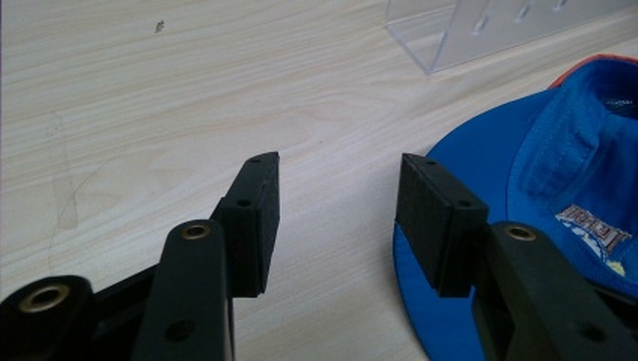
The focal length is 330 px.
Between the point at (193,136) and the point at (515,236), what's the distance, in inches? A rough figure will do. Roughly 7 in.
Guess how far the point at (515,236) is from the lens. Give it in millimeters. Roughly 72 mm.
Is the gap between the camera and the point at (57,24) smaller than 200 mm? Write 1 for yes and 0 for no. 0
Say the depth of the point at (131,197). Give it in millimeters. Roughly 182 mm.
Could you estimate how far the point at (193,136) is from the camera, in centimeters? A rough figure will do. Roughly 21 cm.
